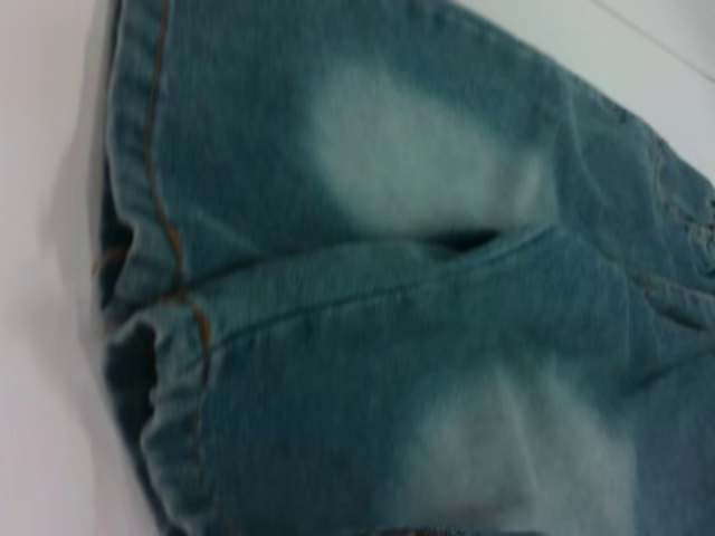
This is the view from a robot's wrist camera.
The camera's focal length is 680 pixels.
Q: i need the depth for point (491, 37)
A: 387 millimeters
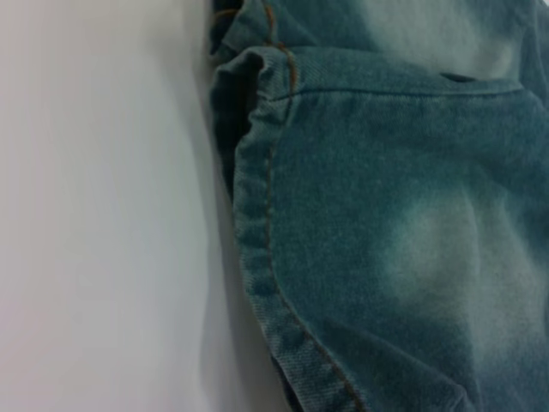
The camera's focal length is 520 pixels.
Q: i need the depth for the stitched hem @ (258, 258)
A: 185 millimeters
